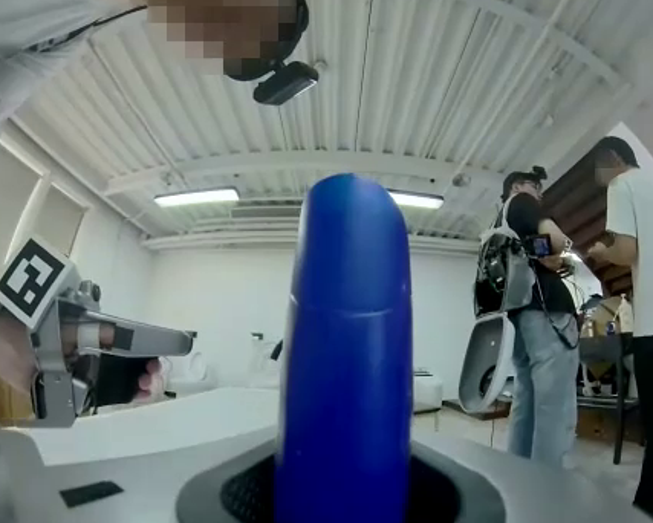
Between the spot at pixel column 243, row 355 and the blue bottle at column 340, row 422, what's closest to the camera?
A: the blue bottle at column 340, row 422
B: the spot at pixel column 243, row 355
A

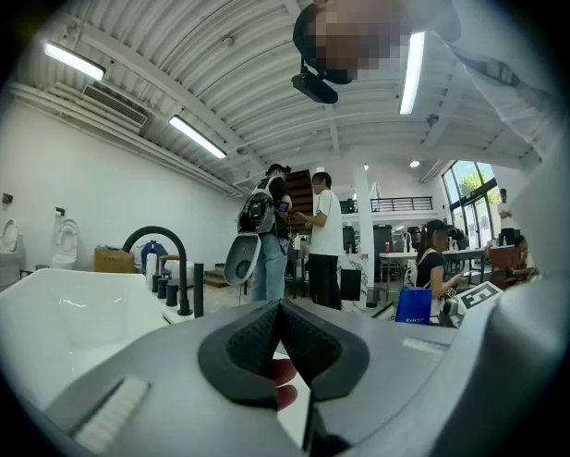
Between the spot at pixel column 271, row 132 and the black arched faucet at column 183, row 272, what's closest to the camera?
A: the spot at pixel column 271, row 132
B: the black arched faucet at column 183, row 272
B

